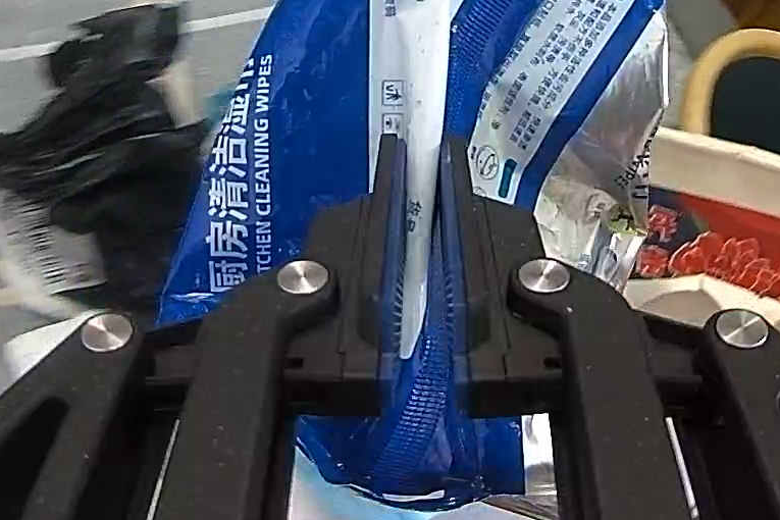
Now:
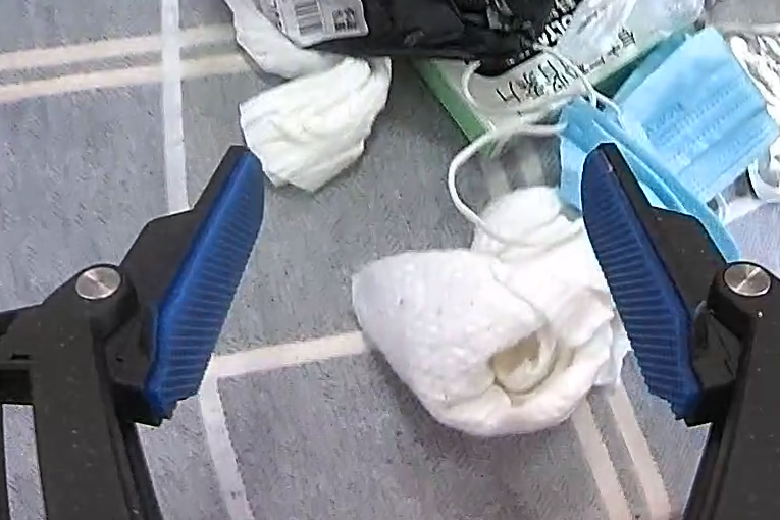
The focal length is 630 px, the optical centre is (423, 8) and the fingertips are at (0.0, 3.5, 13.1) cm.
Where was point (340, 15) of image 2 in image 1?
[77, 269]
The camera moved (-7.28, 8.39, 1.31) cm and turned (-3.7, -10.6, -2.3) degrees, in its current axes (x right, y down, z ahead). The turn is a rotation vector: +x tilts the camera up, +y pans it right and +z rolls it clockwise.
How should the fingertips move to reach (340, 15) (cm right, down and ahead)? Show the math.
Same point in image 1: (77, 269)
Lens distortion: too large to triangulate
Estimated depth: about 22.8 cm
Right of the camera = (x - centre x) * depth / focal length = (340 - 423) * 22.8 / 630 = -3.0 cm
Down from the camera = (y - centre y) * depth / focal length = (15 - 8) * 22.8 / 630 = 0.3 cm
Offset = (right, down, depth) - fingertips = (-3.0, 0.3, 22.8) - (0.0, 3.5, 13.1) = (-3.0, -3.2, 9.7) cm
Between the fingers? no
